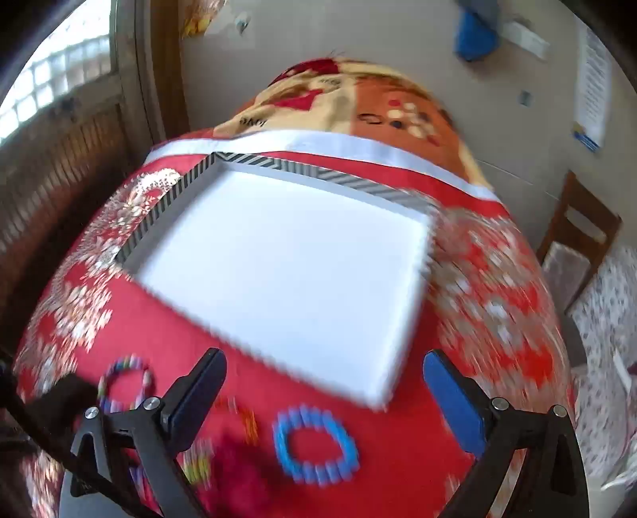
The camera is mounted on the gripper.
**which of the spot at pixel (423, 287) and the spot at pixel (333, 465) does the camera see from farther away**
I'd go with the spot at pixel (423, 287).

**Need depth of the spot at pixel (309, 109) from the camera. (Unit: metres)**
That's 0.385 m.

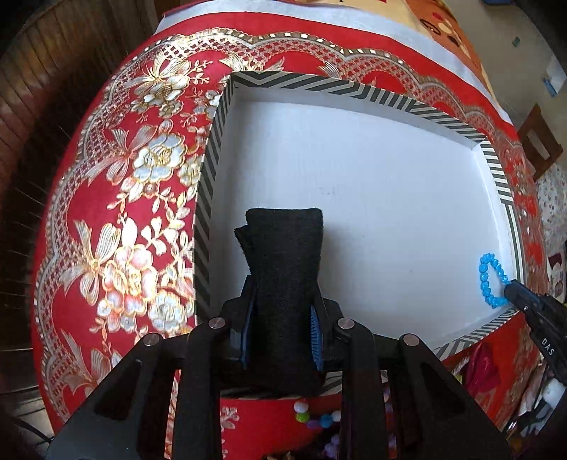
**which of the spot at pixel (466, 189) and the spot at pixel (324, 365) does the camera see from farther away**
I'd go with the spot at pixel (466, 189).

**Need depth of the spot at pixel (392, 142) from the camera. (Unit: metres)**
That's 0.181 m.

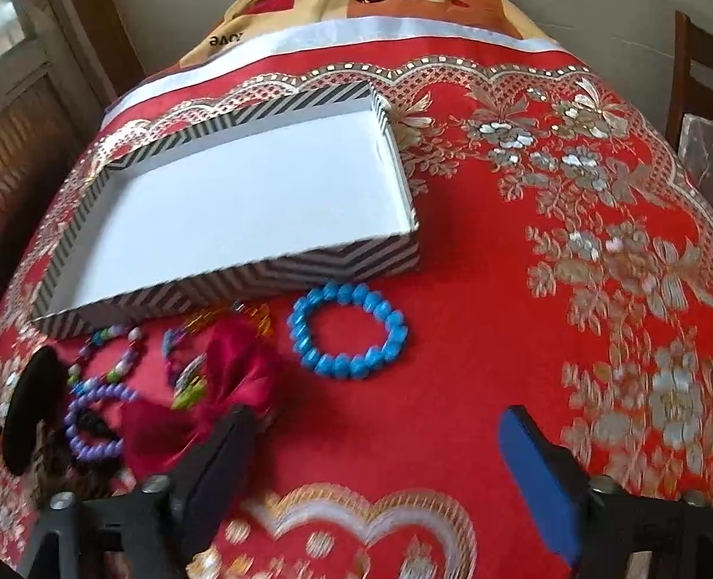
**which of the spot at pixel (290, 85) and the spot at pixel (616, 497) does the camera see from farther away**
I'd go with the spot at pixel (290, 85).

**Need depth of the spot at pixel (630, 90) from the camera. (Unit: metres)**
That's 0.598 m.

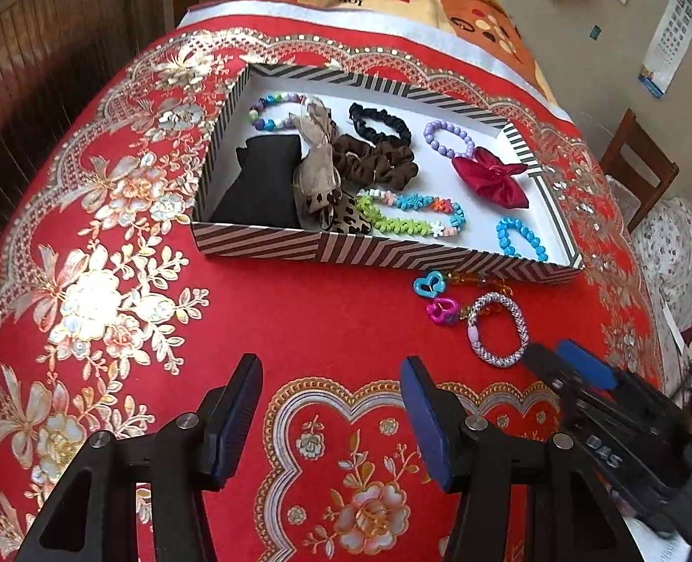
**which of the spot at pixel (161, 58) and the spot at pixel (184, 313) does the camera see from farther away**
I'd go with the spot at pixel (161, 58).

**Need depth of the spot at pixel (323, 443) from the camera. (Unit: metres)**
That's 0.161 m.

